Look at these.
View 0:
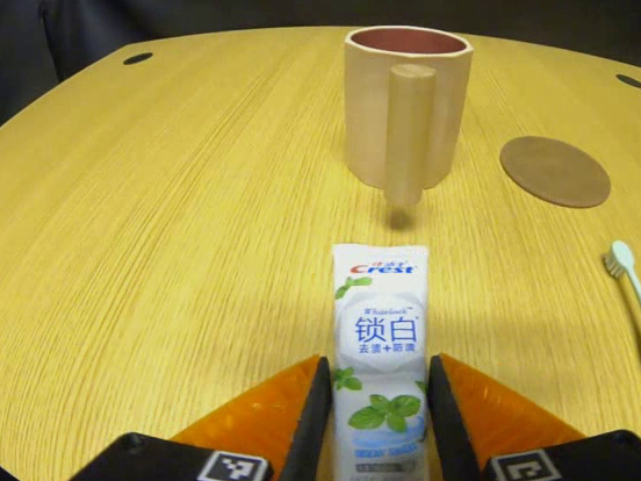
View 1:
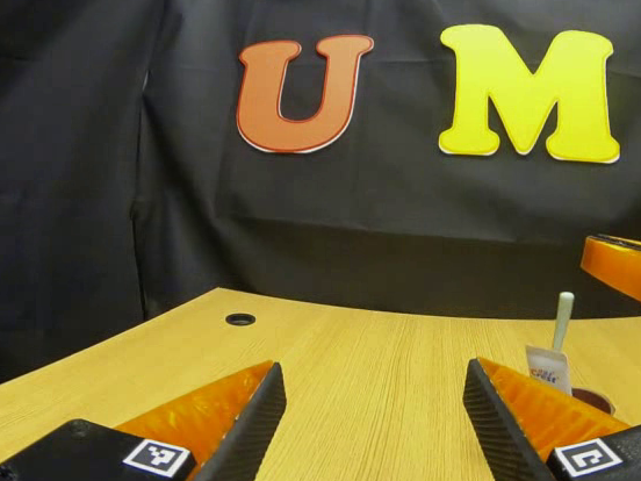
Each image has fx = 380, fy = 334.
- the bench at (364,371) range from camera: 44.9 centimeters
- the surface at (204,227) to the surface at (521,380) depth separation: 67.0 centimeters
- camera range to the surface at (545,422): 8.7 centimeters
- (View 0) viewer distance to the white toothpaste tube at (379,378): 12.6 centimeters
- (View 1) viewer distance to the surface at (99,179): 66.7 centimeters
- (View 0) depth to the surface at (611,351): 13.5 centimeters
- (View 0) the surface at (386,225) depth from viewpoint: 21.0 centimeters
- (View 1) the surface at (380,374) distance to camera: 44.0 centimeters
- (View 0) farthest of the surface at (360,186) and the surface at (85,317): the surface at (360,186)
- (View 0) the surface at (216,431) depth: 9.5 centimeters
